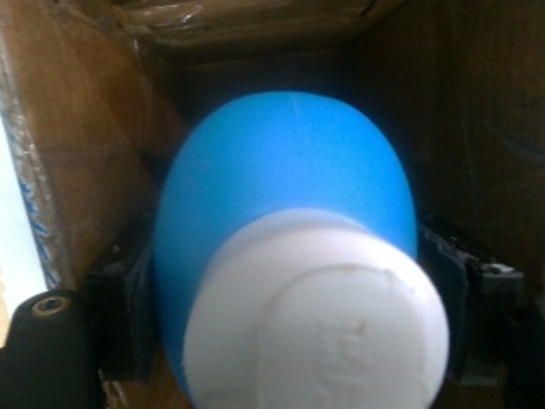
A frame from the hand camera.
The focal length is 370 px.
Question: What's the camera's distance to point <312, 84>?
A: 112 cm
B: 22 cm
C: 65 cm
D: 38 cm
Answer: B

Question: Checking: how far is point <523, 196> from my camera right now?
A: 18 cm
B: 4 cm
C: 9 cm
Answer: C

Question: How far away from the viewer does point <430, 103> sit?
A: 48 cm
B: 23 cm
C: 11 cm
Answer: C

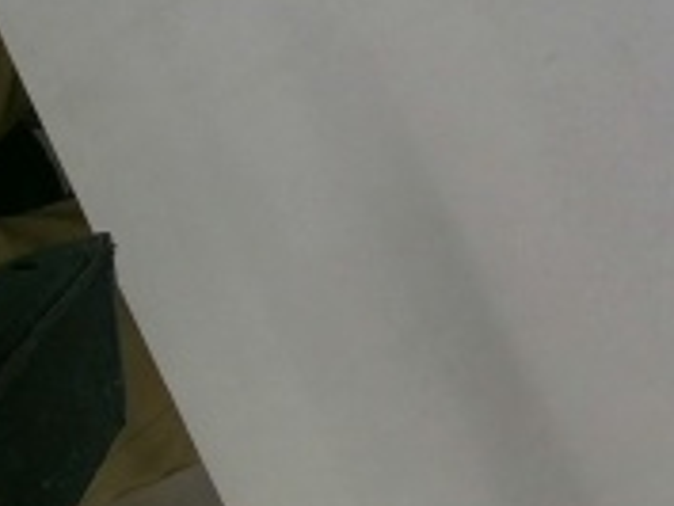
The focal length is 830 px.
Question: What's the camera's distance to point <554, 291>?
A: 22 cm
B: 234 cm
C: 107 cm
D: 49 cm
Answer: A

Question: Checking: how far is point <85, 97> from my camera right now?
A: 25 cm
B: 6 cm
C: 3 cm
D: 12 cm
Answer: A

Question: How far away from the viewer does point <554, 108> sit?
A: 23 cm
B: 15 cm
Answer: A

